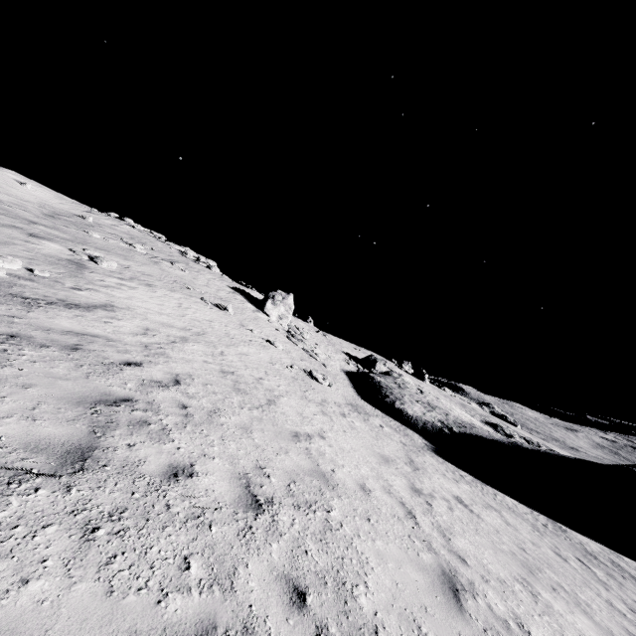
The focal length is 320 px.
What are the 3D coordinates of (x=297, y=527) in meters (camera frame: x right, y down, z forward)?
(-0.27, 2.76, 4.20)

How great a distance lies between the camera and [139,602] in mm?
2369

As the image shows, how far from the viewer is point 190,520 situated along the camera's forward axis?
342 centimetres

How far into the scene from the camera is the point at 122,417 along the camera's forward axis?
4.81 m

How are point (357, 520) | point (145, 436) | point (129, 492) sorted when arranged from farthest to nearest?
point (357, 520) → point (145, 436) → point (129, 492)

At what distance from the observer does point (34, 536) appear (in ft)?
8.14

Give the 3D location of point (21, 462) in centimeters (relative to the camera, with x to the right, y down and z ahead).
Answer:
(-290, 142, 311)

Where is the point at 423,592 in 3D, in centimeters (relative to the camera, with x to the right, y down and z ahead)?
(136, 353, 409)

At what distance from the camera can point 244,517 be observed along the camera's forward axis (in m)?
3.90

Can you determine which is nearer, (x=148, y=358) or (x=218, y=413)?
(x=218, y=413)

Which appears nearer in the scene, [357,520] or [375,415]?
[357,520]

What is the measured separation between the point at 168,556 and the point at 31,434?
215 cm

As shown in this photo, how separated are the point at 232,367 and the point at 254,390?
2.03 meters

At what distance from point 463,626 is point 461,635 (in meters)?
0.22

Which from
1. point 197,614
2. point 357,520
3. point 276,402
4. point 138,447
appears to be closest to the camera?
point 197,614

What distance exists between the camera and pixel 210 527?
11.4 ft

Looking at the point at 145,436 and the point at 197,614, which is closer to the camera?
the point at 197,614

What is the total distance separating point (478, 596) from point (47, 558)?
5.49 metres

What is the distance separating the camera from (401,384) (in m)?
28.8

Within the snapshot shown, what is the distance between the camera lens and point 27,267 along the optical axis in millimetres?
11203

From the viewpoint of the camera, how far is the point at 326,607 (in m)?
3.13

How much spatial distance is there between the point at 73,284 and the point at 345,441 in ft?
37.5

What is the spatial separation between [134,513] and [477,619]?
4455 millimetres
